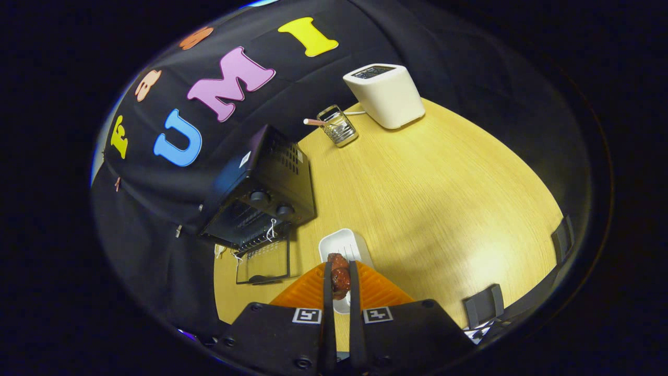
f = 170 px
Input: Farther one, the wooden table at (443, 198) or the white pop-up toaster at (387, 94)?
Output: The white pop-up toaster.
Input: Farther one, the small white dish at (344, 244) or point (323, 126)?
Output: Point (323, 126).
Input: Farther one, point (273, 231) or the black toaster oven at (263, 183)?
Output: Point (273, 231).
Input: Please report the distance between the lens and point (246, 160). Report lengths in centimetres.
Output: Approx. 29.3 cm.
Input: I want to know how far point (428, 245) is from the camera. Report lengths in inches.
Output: Approx. 8.4 in.
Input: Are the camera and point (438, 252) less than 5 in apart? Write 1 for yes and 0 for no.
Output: 0
